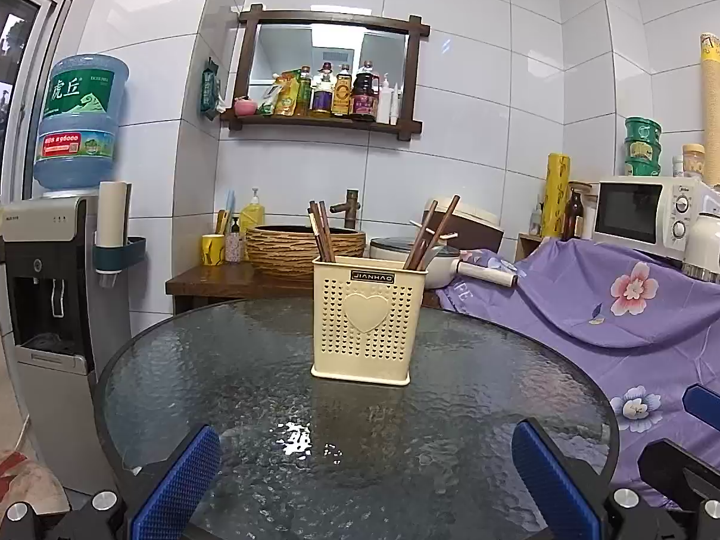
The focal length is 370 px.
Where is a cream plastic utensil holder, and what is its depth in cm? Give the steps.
Location: (365, 300)
Endpoints: (314, 315), (416, 325)
Size in pixels = √((416 - 314)² + (325 - 315)²) = 102 px
Real size ≈ 13.0 cm
Depth = focal length × real size / size in pixels = 370 × 13.0 / 102 = 47.2 cm
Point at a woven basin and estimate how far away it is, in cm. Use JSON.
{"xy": [279, 249], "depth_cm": 99.1}
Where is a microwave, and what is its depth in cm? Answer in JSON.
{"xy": [650, 214], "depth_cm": 82.4}
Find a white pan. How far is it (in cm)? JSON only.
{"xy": [445, 265], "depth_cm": 103.2}
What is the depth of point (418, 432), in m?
0.385
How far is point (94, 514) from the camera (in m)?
0.061
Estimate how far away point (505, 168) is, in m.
1.397
